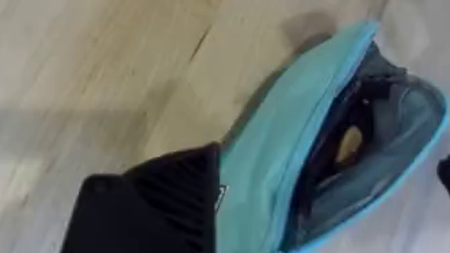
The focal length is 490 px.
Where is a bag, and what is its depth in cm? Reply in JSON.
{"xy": [343, 127], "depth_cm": 39.1}
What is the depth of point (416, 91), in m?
0.378
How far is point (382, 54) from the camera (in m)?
0.452
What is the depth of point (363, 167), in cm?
34.3
